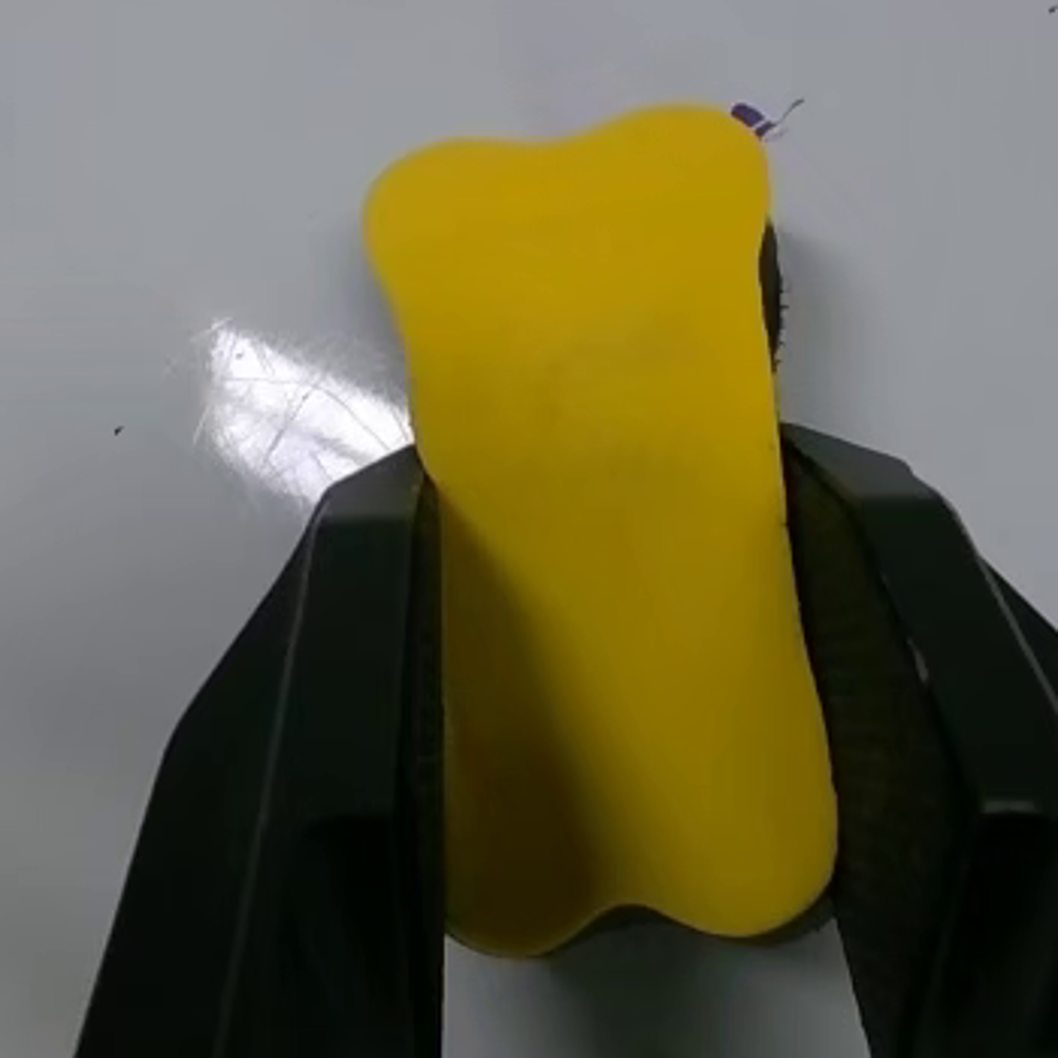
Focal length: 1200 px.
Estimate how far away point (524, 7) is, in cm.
14.0
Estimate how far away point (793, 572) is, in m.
0.088
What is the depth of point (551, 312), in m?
0.098
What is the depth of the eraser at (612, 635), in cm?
9.7
